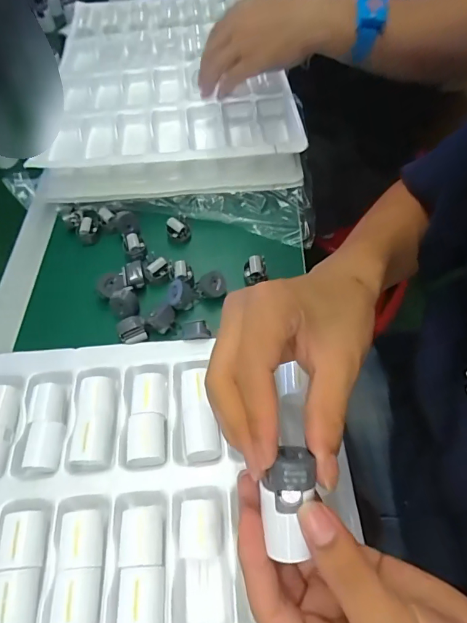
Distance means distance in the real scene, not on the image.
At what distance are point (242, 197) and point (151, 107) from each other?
178 millimetres

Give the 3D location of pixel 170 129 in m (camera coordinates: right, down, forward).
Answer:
(-0.078, -0.225, 0.527)

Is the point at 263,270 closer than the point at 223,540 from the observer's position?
No

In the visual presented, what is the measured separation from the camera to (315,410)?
0.750 feet

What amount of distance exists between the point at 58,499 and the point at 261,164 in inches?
15.96

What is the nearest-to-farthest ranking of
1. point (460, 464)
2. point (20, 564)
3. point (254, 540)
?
1. point (254, 540)
2. point (20, 564)
3. point (460, 464)

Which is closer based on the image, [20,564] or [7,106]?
[20,564]

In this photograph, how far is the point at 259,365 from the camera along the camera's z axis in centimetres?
22.0

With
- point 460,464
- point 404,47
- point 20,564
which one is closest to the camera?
point 20,564

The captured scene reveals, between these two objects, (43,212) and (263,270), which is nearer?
(263,270)

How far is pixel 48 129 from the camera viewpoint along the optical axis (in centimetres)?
71.5

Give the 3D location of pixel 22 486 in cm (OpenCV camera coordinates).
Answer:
(-16.5, 13.6, 33.8)

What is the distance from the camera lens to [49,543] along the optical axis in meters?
0.318

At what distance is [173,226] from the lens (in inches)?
19.02

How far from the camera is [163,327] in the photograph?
1.384 ft

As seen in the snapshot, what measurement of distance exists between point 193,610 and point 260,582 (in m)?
0.123

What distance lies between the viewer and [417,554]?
0.389 m

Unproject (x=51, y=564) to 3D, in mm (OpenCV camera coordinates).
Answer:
(-129, 179, 309)

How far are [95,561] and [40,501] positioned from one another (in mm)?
66

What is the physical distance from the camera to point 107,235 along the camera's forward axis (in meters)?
0.495

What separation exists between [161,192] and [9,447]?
0.311m

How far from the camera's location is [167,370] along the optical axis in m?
0.392

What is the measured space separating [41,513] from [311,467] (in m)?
0.226
